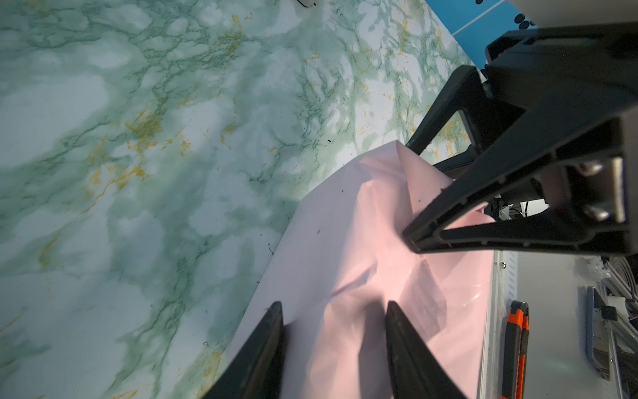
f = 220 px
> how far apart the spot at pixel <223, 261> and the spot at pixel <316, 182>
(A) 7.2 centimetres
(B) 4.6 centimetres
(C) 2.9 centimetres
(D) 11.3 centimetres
(D) 11.3 centimetres
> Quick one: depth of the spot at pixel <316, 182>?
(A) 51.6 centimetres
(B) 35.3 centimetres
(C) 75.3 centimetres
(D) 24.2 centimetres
(D) 24.2 centimetres
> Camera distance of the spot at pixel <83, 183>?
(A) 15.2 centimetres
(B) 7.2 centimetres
(A) 15.2 centimetres
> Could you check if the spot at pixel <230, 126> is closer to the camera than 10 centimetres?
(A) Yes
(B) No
(B) No
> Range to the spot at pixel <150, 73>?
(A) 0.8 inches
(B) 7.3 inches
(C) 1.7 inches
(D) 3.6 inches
(B) 7.3 inches
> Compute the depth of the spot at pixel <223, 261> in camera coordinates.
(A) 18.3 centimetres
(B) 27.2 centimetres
(A) 18.3 centimetres
